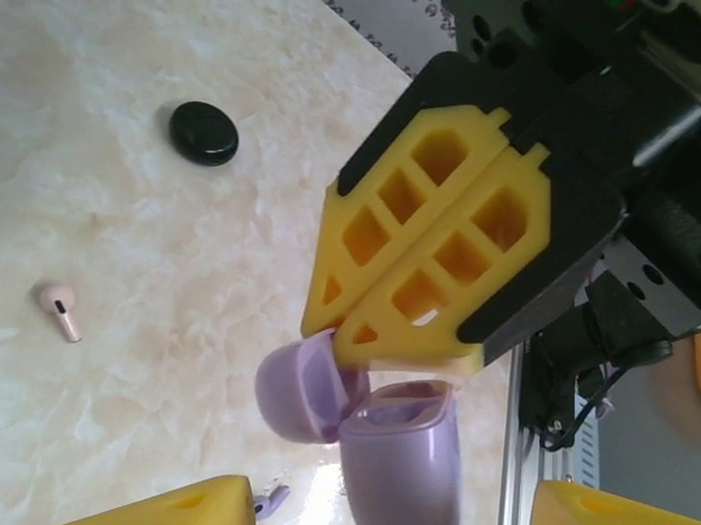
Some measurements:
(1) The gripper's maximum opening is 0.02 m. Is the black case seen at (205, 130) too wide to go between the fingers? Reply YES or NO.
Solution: YES
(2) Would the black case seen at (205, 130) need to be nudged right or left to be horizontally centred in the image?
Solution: right
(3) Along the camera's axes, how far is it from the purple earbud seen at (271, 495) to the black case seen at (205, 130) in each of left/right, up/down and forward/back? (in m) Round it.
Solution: left 0.06 m, then up 0.24 m, then forward 0.05 m
